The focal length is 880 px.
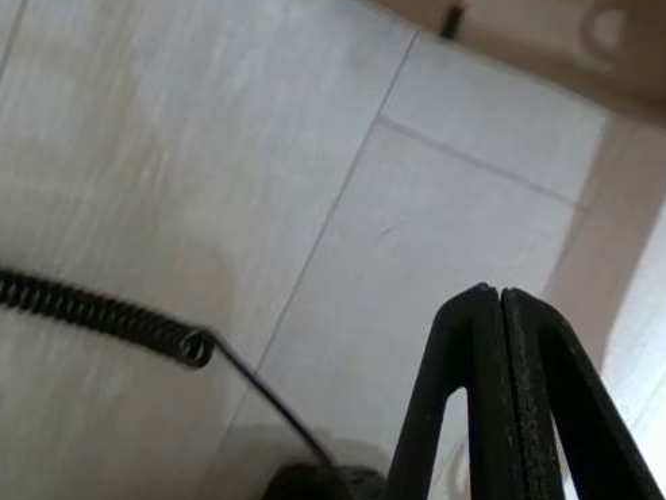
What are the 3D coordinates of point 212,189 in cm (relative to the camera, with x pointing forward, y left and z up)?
(51.4, 6.7, 3.2)

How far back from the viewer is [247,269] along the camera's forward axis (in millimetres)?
544

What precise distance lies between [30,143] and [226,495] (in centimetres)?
27.6

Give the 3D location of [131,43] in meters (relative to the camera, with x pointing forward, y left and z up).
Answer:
(0.465, 0.099, 0.101)

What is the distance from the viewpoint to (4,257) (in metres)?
0.48

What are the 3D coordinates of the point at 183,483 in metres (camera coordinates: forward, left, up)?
(0.590, 0.101, -0.158)

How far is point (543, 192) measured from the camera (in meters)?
0.61

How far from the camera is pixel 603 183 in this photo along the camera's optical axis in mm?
625

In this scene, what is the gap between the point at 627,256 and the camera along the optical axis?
665 mm

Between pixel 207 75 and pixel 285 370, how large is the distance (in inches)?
7.92

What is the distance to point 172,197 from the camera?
0.51 metres

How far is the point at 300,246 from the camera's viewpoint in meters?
0.55

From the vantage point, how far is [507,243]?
2.015 ft

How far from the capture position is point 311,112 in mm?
518

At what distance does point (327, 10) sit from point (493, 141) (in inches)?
5.67

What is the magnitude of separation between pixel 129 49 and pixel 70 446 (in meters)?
0.24

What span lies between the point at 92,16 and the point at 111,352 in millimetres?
189
